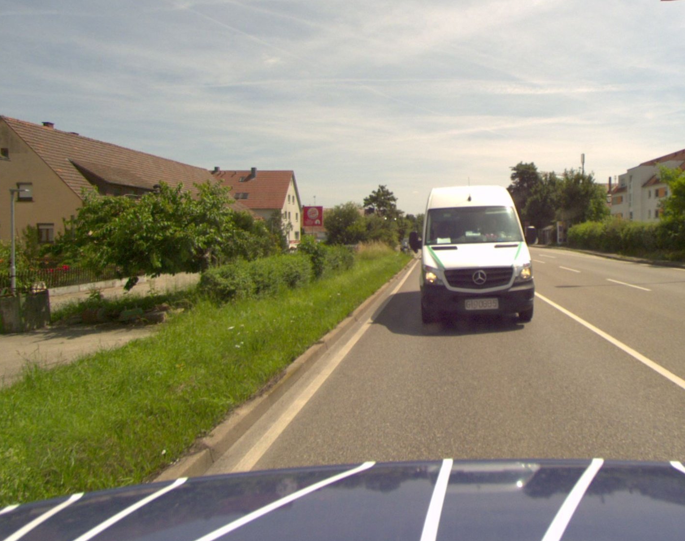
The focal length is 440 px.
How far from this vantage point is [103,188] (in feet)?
120

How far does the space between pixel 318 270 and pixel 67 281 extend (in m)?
10.8

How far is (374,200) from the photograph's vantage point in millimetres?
56342

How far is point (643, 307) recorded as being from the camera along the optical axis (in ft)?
27.4

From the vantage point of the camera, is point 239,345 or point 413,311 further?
point 413,311

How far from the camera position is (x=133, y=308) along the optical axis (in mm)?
14010

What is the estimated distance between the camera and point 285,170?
231ft

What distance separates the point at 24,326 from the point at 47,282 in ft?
29.9

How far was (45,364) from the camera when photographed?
9.71 metres

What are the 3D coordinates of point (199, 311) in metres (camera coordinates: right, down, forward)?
(-2.74, 0.82, 10.26)

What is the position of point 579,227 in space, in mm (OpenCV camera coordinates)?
(23939, -4204, 40321)

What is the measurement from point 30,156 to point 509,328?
36937 millimetres

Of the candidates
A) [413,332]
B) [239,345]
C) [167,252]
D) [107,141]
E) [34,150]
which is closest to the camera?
[239,345]

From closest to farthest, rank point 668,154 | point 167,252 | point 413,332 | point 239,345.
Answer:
point 239,345 → point 413,332 → point 167,252 → point 668,154

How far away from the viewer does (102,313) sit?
535 inches

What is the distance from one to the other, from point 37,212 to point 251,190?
35.2 meters

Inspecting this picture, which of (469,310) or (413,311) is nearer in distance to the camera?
(469,310)

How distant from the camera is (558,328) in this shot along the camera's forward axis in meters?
7.13

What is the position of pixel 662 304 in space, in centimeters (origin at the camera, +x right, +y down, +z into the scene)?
(711, 80, 856)

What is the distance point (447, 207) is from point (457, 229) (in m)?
1.13

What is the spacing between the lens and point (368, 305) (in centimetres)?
1029

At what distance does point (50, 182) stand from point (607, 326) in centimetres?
3703
